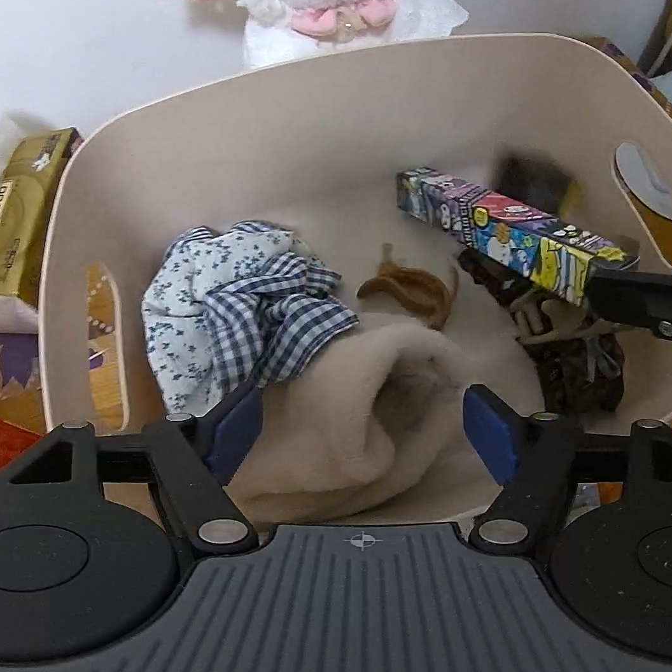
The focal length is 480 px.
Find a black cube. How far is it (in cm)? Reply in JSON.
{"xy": [534, 182], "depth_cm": 28.8}
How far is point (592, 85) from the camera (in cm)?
23.6
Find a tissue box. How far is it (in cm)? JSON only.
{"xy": [14, 207], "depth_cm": 25.4}
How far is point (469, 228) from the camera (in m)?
0.247
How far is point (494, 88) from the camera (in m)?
0.254
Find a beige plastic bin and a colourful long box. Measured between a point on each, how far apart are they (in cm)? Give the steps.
Beige plastic bin: pixel (301, 118), depth ≈ 24.5 cm
Colourful long box: pixel (511, 228), depth ≈ 21.7 cm
Offset across the image ≈ 12.0 cm
Depth offset = 24.5 - 21.7 = 2.8 cm
Total distance = √(offset across the image² + depth offset²) = √(12.0² + 2.8²) = 12.3 cm
